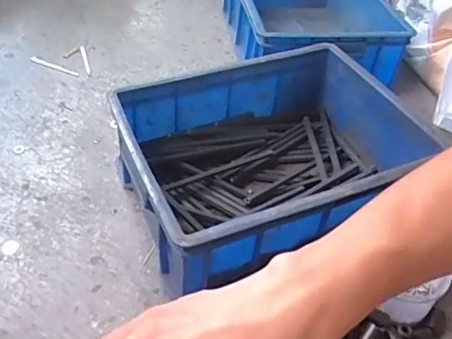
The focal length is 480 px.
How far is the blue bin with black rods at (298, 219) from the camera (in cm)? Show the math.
Edge pixels: (158, 257), (442, 146)
Real span ~ 44.4 cm
Span in pixels = sqrt((442 - 158)**2 + (257 - 146)**2) = 305 px
Depth = focal length * real span / span in pixels = 480 * 44.4 / 305 = 69.9 cm
